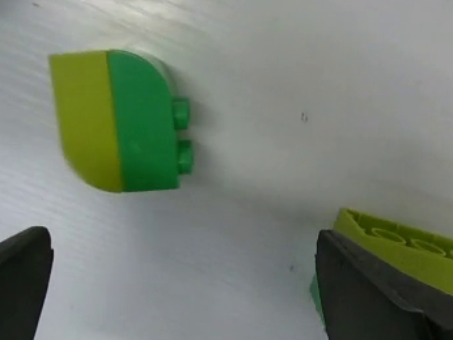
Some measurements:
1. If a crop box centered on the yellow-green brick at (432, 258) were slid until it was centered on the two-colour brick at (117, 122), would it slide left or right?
Left
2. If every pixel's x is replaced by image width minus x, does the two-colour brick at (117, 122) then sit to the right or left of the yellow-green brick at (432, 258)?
Right
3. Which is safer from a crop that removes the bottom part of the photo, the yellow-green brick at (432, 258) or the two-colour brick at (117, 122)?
The two-colour brick
